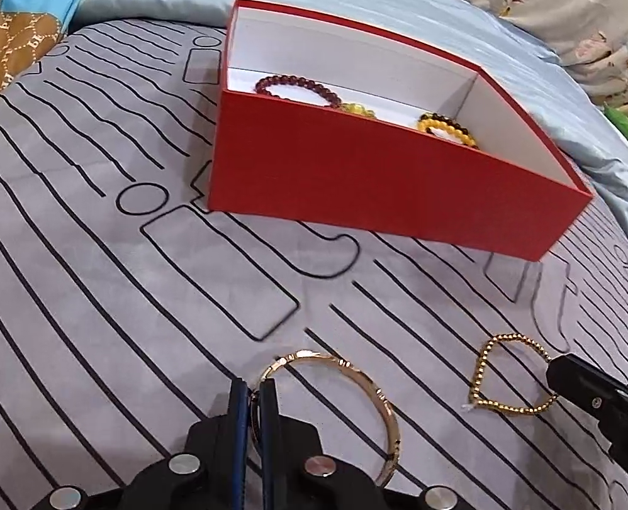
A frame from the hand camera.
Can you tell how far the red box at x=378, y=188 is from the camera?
Estimated at 18.3 centimetres.

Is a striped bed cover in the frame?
yes

